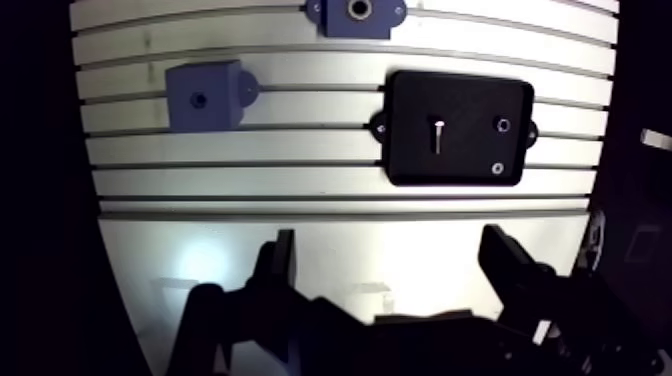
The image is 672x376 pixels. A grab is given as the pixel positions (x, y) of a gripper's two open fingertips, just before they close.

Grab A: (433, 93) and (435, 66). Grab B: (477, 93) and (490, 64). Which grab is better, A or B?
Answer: B

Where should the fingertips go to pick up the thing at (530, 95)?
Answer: [[471, 88], [473, 67]]

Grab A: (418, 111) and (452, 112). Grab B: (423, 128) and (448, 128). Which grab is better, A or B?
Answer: B

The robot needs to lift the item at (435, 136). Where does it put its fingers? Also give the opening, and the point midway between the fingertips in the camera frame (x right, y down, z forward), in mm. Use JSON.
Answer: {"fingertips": [[423, 136], [449, 135]], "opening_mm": 36, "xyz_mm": [150, -73, 483]}

